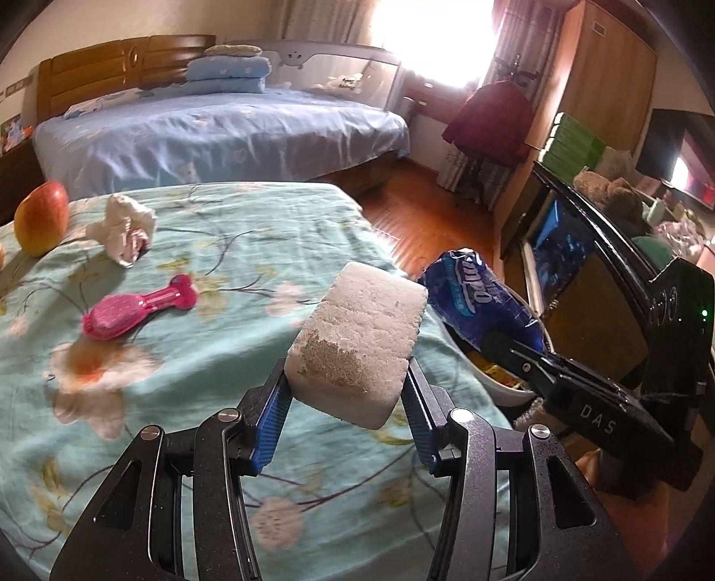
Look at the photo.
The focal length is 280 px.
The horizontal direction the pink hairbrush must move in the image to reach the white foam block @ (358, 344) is right.
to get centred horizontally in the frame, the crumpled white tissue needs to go right.
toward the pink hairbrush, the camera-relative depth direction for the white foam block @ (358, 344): farther
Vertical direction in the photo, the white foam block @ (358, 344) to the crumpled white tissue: up.
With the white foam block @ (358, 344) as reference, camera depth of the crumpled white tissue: farther.
